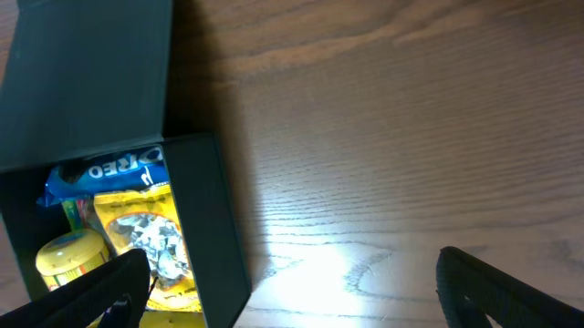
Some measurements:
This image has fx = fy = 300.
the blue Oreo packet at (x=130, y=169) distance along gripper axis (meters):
0.172
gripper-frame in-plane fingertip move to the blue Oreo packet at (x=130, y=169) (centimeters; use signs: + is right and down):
(-14.8, 4.8)
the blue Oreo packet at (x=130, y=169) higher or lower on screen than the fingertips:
higher
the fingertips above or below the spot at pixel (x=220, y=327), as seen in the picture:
above
